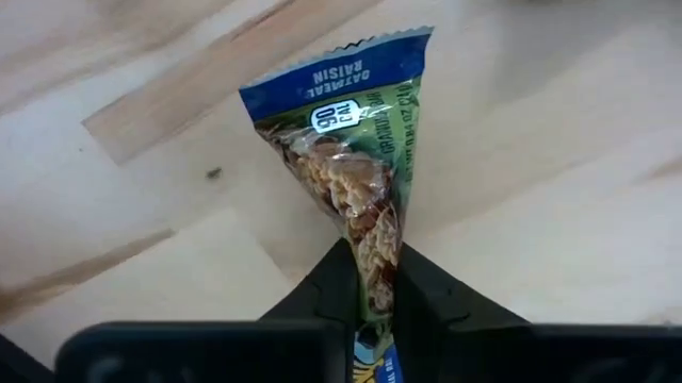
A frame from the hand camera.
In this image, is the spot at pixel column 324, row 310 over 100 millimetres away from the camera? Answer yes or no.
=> no
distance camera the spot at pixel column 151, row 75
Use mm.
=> 95
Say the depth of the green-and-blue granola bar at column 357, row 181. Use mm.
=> 83
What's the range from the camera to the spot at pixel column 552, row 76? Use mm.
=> 104
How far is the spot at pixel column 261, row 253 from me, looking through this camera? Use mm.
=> 123
